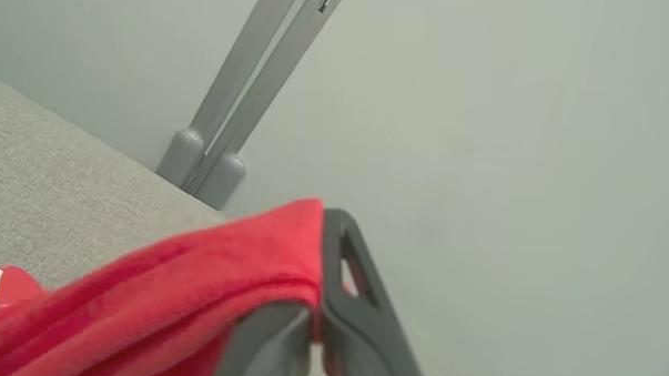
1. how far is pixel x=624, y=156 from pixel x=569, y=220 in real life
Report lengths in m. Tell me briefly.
About 0.104m.
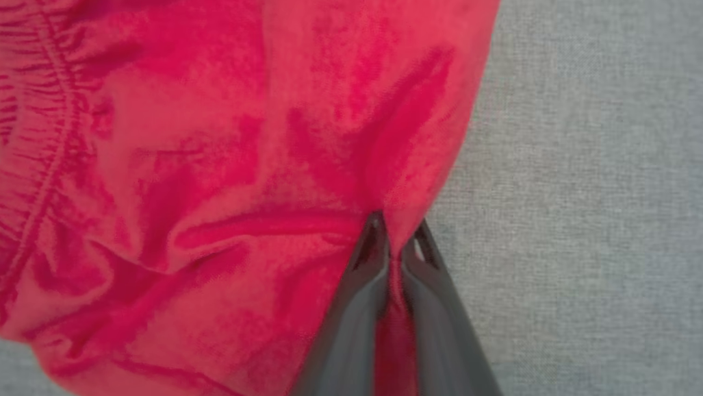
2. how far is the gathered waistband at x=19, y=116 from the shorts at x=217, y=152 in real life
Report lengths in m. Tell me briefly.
About 0.078m.
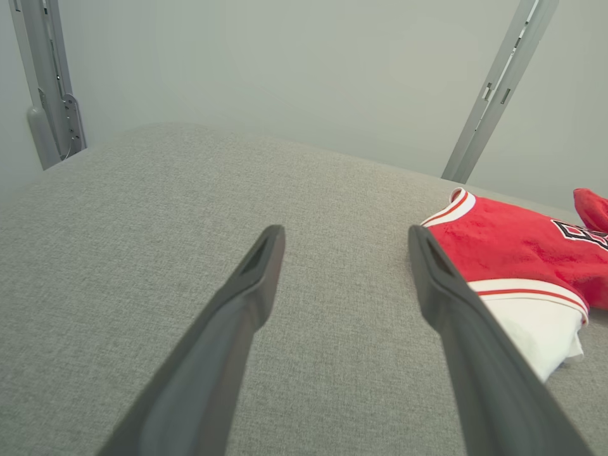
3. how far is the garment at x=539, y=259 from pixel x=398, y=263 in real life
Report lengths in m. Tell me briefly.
About 0.117m.
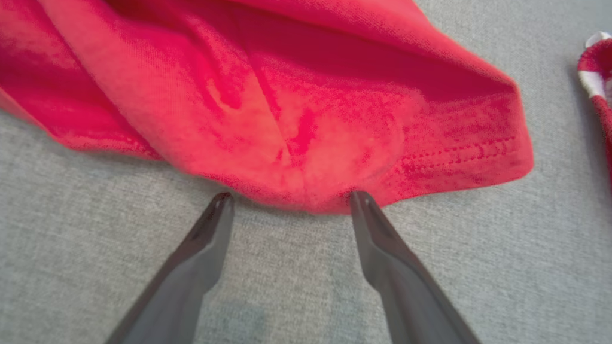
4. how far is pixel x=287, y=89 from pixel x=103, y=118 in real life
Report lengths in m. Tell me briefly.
About 0.067m.
